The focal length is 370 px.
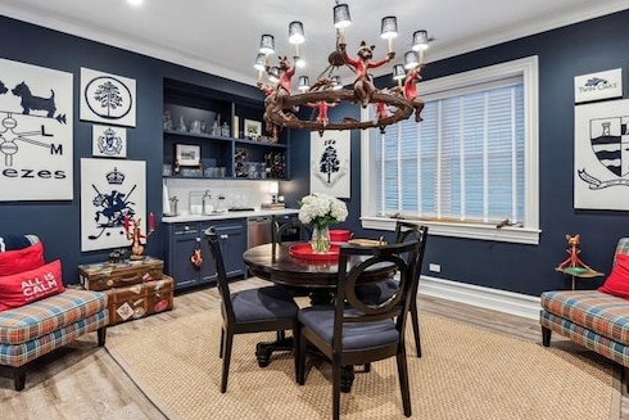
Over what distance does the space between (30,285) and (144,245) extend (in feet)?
5.08

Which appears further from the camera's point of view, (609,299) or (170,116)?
(170,116)

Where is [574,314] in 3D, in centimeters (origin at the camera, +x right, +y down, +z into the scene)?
(183, 72, 273)

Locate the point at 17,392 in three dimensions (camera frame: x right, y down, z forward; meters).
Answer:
(-1.85, 1.12, 2.33)

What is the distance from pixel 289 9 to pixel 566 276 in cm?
357

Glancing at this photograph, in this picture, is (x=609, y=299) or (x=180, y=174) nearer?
(x=609, y=299)

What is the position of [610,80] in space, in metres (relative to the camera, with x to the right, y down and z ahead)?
(2.57, -1.14, 3.25)

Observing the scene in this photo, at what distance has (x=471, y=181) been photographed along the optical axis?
4.31 m

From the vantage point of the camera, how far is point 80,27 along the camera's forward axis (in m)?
3.51

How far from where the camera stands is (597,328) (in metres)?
2.55

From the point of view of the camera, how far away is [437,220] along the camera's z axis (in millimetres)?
4565

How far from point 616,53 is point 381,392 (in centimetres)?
343

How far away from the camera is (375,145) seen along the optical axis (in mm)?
5097

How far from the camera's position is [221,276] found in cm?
230

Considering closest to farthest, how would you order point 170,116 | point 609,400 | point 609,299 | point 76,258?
point 609,400 → point 609,299 → point 76,258 → point 170,116

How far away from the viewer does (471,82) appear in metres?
4.14

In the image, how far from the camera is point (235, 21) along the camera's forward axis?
3.46 metres

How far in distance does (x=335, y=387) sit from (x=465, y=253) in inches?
111

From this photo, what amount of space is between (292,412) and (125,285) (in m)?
2.23

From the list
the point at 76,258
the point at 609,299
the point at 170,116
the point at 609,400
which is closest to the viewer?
the point at 609,400

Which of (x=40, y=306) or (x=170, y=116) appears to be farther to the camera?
(x=170, y=116)

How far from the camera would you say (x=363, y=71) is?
7.36 feet

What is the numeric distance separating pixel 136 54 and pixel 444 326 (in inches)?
168
